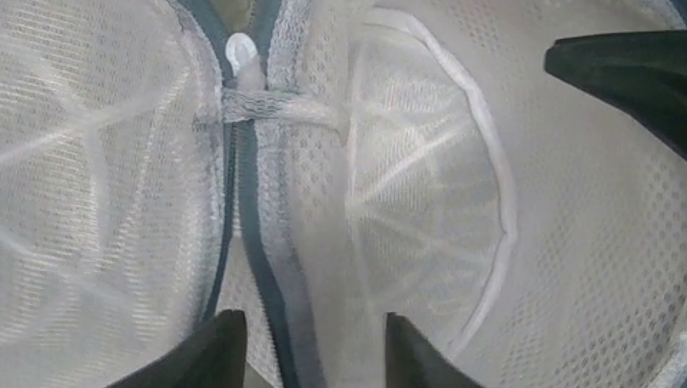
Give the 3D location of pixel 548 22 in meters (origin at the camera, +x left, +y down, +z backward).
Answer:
(-0.067, -0.056, -0.208)

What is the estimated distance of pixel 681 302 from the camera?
189mm

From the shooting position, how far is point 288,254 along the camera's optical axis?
0.152 metres

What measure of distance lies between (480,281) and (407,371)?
0.209 meters

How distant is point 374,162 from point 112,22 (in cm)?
14.1

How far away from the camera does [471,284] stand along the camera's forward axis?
1.000 feet

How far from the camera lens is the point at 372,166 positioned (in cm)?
28.3

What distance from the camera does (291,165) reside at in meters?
0.158

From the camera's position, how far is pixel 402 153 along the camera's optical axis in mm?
289

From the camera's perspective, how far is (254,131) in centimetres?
15.5

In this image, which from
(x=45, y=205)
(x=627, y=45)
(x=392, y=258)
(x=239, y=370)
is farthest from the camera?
(x=392, y=258)

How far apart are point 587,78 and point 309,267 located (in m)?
0.093

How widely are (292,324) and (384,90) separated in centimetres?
15.8

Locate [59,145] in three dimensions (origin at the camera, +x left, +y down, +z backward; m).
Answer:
(0.081, -0.014, -0.177)

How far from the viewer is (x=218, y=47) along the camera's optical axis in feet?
0.517

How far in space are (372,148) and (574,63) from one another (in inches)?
4.79

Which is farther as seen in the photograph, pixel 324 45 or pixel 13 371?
pixel 13 371

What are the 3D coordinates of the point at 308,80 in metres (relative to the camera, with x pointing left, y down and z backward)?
(0.009, -0.029, -0.163)

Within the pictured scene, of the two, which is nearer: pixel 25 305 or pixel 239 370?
pixel 239 370

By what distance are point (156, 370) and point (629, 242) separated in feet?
0.536

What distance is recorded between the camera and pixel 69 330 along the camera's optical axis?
18.2 centimetres

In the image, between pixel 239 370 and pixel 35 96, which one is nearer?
pixel 239 370

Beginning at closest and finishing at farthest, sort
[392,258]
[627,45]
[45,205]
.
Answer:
[627,45], [45,205], [392,258]
